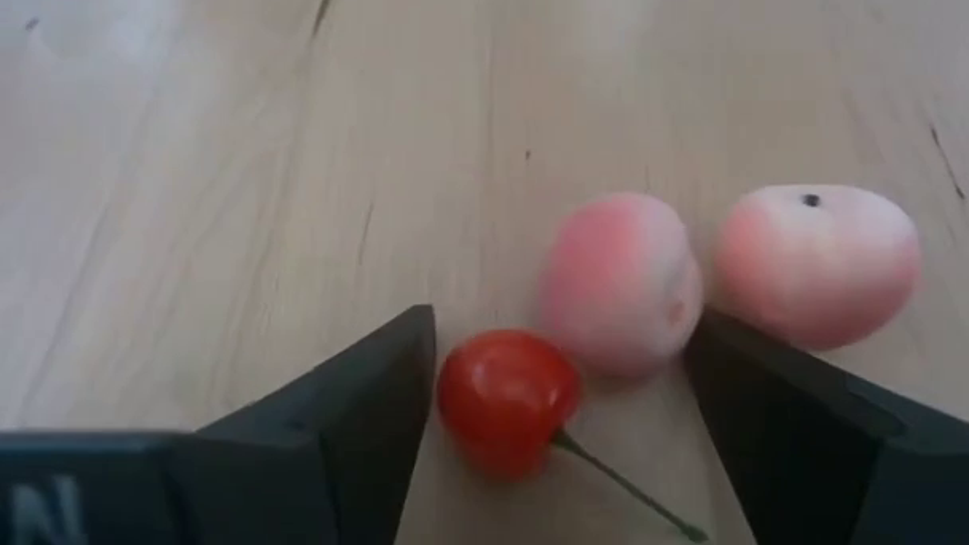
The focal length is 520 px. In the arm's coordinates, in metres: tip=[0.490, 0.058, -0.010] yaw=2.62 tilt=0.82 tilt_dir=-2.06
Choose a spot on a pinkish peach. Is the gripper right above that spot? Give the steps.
Pinkish peach: at (619, 284)
Spot straight below the gripper: (559, 344)
Error right in the image ≈ 0.009 m
Error up in the image ≈ 0.002 m
Image right, in the arm's axes = (cos(yaw), sin(yaw)) = (cos(2.62), sin(2.62)) = (-0.867, 0.498)
Image up, in the arm's axes = (-sin(yaw), cos(yaw)) = (-0.498, -0.867)
Move = error right * image right + error up * image up = 0.009 * (-0.867, 0.498) + 0.002 * (-0.498, -0.867) = (-0.009, 0.003) m
Target = tip + move = (0.490, 0.058) + (-0.009, 0.003) = (0.481, 0.061) m
Length of the move = sqrt((-0.009)^2 + 0.003^2) = 0.009 m
Lined up (within 0.02 m)? 0.009 < 0.02, so yes
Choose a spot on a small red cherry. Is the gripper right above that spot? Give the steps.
Small red cherry: at (509, 396)
Spot straight below the gripper: (559, 344)
Error right in the image ≈ -0.009 m
Error up in the image ≈ -0.014 m
Image right, in the arm's axes = (cos(yaw), sin(yaw)) = (cos(2.62), sin(2.62)) = (-0.867, 0.498)
Image up, in the arm's axes = (-sin(yaw), cos(yaw)) = (-0.498, -0.867)
Move = error right * image right + error up * image up = -0.009 * (-0.867, 0.498) + (-0.014) * (-0.498, -0.867) = (0.015, 0.008) m
Target = tip + move = (0.490, 0.058) + (0.015, 0.008) = (0.505, 0.066) m
Length of the move = sqrt(0.015^2 + 0.008^2) = 0.017 m
Lined up (within 0.02 m)? 0.017 < 0.02, so yes
